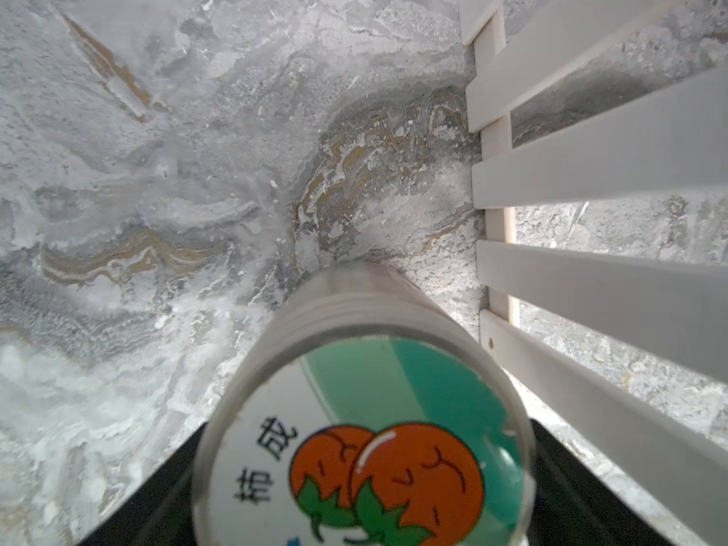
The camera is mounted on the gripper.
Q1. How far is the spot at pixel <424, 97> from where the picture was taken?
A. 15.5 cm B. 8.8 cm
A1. A.

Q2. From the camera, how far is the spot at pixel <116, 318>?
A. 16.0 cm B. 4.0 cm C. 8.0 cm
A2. A.

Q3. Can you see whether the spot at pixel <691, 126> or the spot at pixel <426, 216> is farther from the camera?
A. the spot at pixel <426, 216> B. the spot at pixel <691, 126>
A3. A.

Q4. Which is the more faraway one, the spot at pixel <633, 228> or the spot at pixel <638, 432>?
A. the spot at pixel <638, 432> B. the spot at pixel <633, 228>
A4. B.

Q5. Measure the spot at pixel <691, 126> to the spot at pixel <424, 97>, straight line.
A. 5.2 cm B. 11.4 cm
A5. B.

